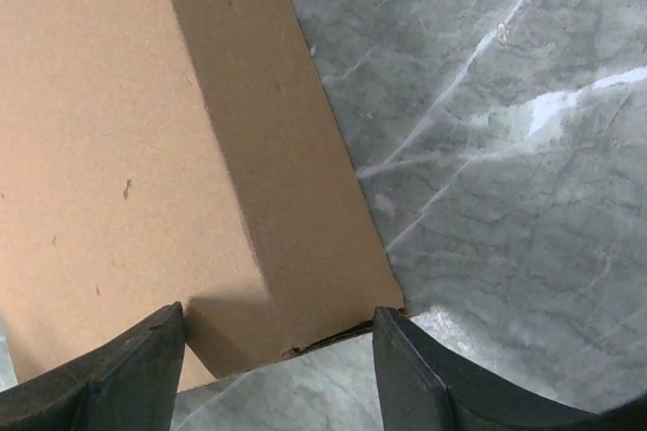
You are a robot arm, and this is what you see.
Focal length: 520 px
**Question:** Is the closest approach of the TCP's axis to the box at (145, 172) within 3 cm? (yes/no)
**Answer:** no

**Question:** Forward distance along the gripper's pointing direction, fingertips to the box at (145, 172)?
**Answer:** 1.3 in ahead.

